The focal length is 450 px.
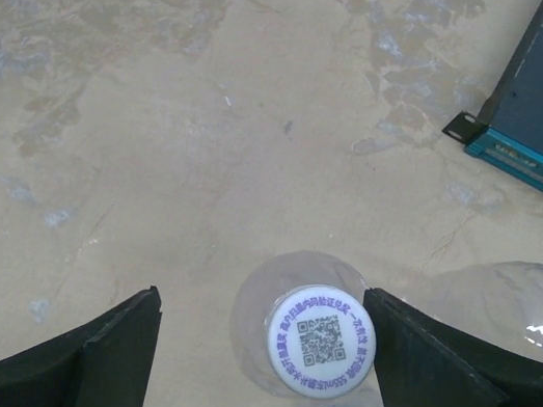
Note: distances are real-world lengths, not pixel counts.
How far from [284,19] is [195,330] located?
0.848ft

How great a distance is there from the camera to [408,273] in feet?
1.089

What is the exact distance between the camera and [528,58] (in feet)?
1.028

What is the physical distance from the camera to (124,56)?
1.214 ft

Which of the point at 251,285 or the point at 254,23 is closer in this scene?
the point at 251,285

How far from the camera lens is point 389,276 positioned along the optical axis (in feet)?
1.089

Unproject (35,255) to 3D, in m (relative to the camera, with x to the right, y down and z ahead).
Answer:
(-0.180, 0.040, 0.341)

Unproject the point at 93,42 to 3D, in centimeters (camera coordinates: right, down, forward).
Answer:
(-14.9, -13.6, 37.3)

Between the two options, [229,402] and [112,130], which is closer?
[229,402]

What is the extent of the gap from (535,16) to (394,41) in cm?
11.3

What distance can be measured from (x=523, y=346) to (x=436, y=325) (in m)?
0.078

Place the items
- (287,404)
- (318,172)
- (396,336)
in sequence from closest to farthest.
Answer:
(396,336) < (287,404) < (318,172)

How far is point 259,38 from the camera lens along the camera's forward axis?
0.370 metres

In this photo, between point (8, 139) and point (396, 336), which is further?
point (8, 139)

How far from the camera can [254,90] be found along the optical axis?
1.185 ft

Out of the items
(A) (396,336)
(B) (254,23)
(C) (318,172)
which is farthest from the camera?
(B) (254,23)

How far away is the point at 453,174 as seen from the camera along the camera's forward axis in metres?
0.344

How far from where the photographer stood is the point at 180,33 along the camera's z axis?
0.373m

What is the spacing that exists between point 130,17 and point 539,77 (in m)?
0.321

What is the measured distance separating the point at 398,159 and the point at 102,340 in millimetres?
292

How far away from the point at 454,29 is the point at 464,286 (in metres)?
0.207

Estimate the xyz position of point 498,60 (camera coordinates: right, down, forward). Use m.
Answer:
(0.184, -0.115, 0.360)

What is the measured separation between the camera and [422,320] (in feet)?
0.358
